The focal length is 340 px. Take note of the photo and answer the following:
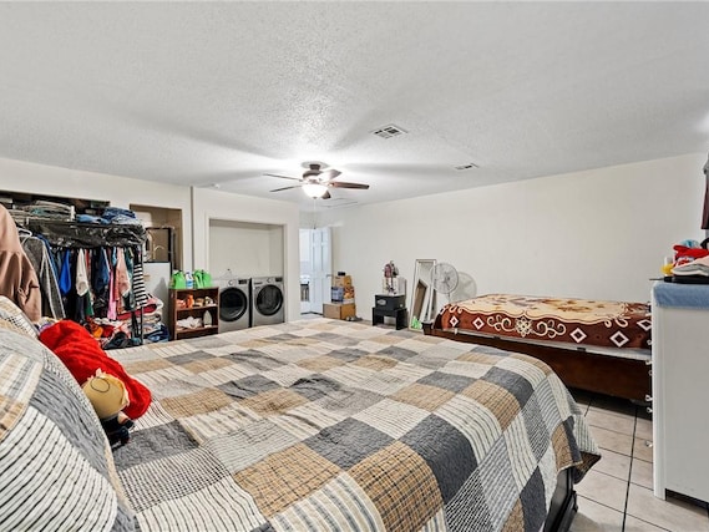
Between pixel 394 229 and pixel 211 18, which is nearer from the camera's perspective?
pixel 211 18

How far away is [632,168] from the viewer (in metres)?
3.86

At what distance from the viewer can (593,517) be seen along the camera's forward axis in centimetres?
164

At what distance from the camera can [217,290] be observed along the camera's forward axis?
483 centimetres

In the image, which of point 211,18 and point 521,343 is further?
point 521,343

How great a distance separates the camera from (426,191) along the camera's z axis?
17.5 ft

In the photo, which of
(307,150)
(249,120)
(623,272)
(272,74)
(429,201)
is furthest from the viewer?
(429,201)

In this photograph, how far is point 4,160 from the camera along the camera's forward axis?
3387 mm

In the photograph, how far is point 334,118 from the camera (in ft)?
8.34

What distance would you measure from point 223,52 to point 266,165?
1.96 m

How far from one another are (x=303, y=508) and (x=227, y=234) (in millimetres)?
5585

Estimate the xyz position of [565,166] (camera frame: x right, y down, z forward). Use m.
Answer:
(2.51, -1.19, 3.96)

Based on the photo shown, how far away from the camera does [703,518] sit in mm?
1593

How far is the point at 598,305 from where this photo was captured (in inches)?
138

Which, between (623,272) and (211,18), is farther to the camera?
(623,272)

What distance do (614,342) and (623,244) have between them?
6.13ft

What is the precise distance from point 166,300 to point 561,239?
5.39 m

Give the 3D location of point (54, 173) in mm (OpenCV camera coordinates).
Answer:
(-3263, -1004, 3684)

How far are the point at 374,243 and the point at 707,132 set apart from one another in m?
4.58

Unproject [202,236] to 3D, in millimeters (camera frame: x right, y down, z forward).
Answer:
(-2198, -434, 4886)

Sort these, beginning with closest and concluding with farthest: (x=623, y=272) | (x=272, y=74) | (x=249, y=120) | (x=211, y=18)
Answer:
(x=211, y=18), (x=272, y=74), (x=249, y=120), (x=623, y=272)

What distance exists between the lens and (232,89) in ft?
6.94

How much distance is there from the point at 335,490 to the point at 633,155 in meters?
4.45
